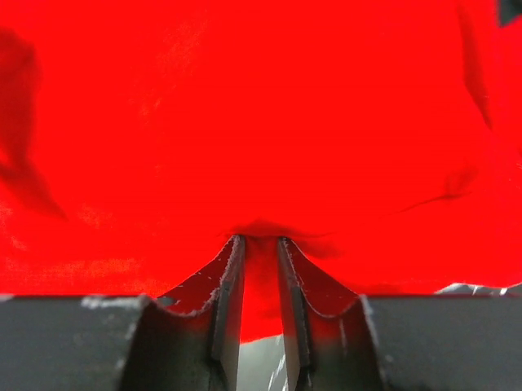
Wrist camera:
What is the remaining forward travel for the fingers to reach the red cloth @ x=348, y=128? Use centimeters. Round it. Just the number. 3
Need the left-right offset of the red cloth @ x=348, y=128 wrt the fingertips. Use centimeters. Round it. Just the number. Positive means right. 4
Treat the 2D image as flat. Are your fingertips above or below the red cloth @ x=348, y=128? below
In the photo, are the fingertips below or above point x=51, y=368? above
